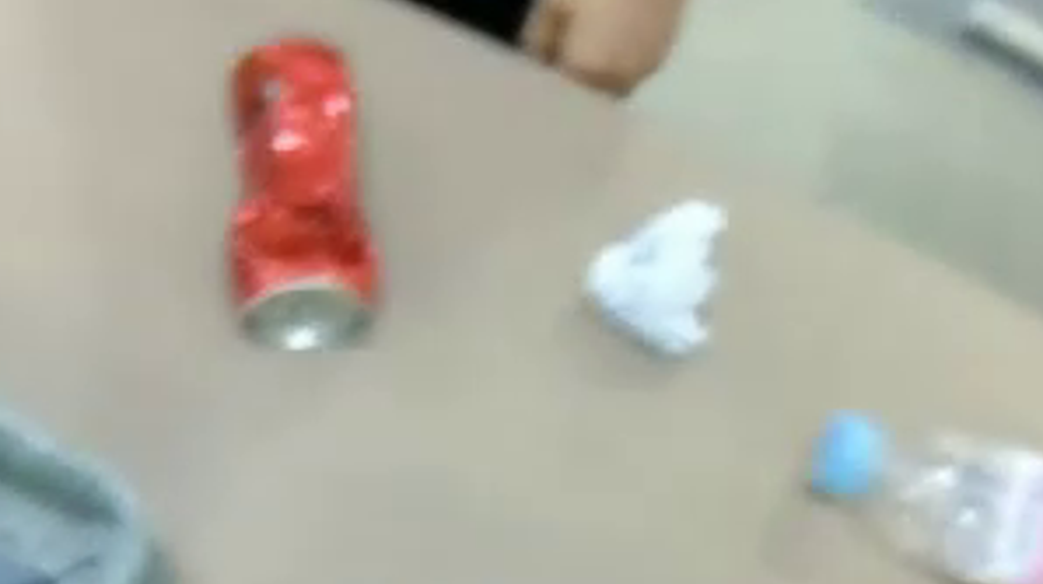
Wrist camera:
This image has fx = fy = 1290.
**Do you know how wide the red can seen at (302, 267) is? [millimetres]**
46 millimetres

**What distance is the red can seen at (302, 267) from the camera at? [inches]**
18.9 inches

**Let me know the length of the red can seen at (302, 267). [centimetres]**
12.7 centimetres

